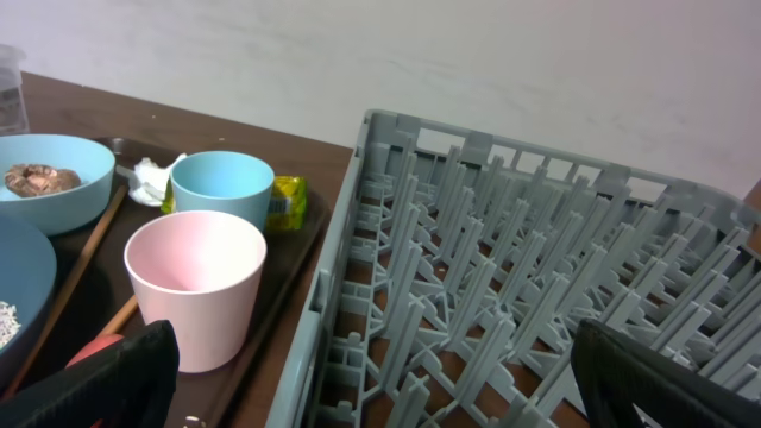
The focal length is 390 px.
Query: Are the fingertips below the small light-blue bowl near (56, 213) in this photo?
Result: yes
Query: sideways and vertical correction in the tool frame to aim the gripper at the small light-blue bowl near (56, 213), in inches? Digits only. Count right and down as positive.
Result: -10.2, 2.3
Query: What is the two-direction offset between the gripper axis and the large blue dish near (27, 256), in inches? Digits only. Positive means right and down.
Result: -9.2, 2.4
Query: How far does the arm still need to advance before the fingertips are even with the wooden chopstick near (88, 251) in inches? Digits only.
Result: 7.7
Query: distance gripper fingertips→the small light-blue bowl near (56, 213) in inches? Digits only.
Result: 13.2
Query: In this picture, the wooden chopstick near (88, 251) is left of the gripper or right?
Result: left
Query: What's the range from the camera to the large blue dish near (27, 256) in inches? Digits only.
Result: 10.0
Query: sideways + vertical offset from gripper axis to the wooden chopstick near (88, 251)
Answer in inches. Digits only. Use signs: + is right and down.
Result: -9.2, 3.4
